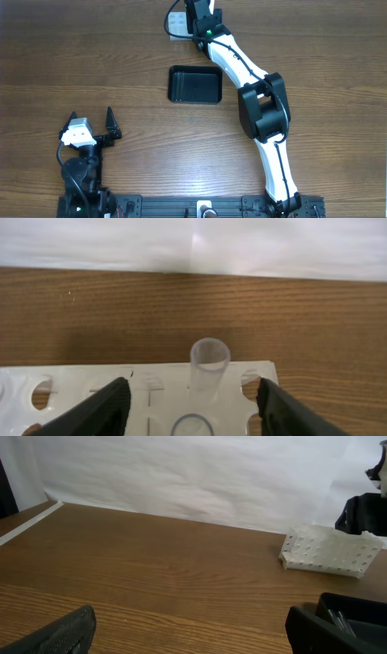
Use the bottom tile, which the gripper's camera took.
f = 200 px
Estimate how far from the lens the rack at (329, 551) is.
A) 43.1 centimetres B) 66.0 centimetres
A
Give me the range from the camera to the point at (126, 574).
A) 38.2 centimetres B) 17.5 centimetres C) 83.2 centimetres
A
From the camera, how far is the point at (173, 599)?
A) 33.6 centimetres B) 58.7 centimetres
A
